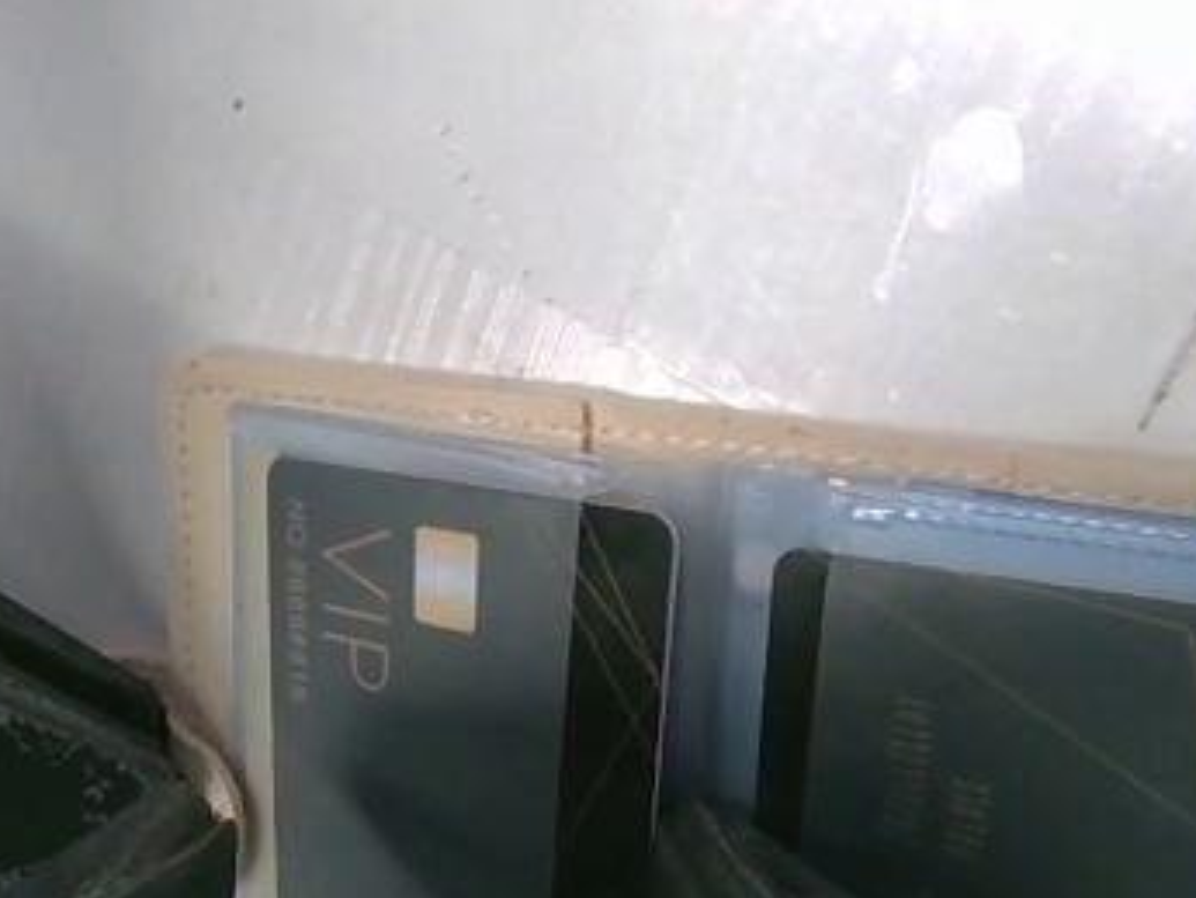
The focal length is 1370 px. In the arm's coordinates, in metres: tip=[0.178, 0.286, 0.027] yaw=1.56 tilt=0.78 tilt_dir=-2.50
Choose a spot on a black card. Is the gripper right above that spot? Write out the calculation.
Black card: pixel (1128, 799)
Going straight down, the gripper lands at: (487, 786)
Gap right in the image ≈ 0.067 m
Gap up in the image ≈ 0.012 m
Image right, in the arm's axes = (cos(yaw), sin(yaw)) = (cos(1.56), sin(1.56)) = (0.011, 1.000)
Image up, in the arm's axes = (-sin(yaw), cos(yaw)) = (-1.000, 0.011)
Move = gap right × image right + gap up × image up = 0.067 × (0.011, 1.000) + 0.012 × (-1.000, 0.011) = (-0.011, 0.067) m
Target = tip + move = (0.178, 0.286) + (-0.011, 0.067) = (0.167, 0.353) m
Distance to move = √((-0.011)² + 0.067²) = 0.068 m
Lined up (within 0.02 m)? 0.068 ≥ 0.02, so no
